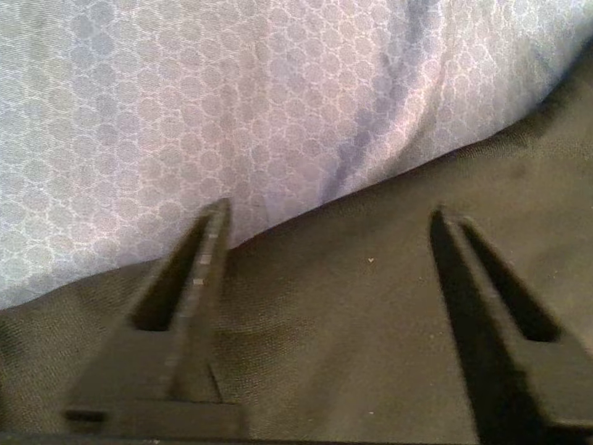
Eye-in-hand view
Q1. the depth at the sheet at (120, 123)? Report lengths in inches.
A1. 4.9 inches

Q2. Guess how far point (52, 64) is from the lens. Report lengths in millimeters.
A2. 118 millimeters

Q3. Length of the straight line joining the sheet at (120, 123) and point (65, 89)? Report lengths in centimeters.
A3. 1.8 centimeters

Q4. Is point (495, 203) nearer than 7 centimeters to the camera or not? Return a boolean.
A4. false

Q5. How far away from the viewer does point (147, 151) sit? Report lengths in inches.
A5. 5.0 inches

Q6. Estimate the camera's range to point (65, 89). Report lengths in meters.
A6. 0.120 meters

